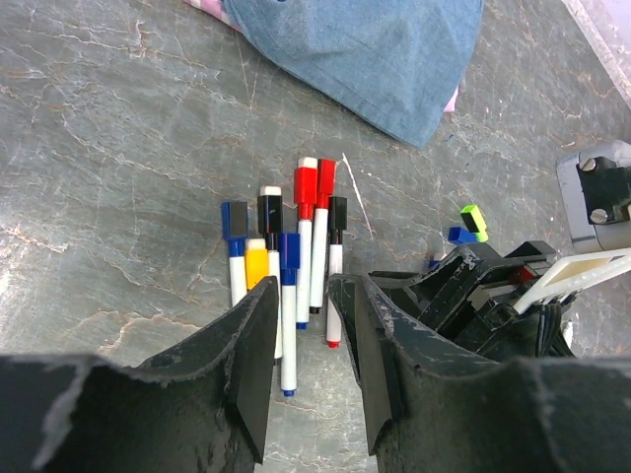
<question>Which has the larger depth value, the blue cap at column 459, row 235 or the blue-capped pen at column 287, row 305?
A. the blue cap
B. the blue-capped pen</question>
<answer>A</answer>
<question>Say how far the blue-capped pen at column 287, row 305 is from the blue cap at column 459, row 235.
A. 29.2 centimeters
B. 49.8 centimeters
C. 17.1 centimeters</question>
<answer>C</answer>
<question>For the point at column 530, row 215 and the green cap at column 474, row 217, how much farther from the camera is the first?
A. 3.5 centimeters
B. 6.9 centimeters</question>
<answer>B</answer>
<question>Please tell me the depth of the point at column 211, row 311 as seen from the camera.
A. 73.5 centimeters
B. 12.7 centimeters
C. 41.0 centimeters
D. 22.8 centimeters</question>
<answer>D</answer>
